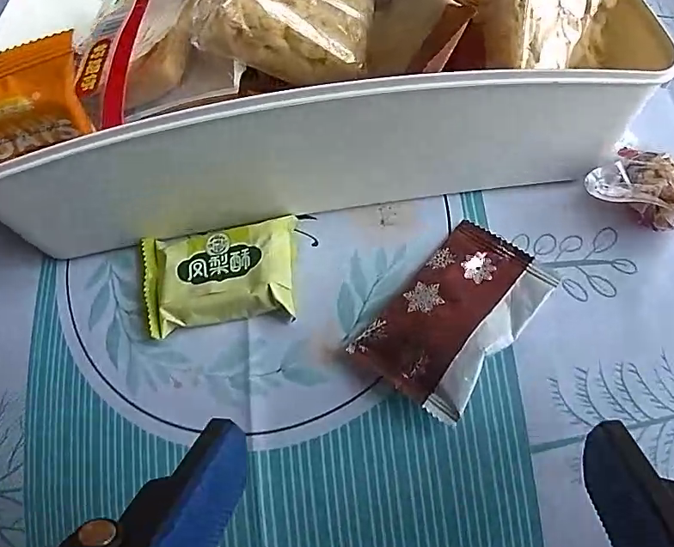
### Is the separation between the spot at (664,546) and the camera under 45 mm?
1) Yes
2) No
2)

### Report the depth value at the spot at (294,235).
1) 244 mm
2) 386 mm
1)

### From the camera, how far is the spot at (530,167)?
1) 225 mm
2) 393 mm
1)

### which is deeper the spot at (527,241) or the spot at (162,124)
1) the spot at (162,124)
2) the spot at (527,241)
2)

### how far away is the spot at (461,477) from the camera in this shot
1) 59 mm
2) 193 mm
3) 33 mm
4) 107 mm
2)

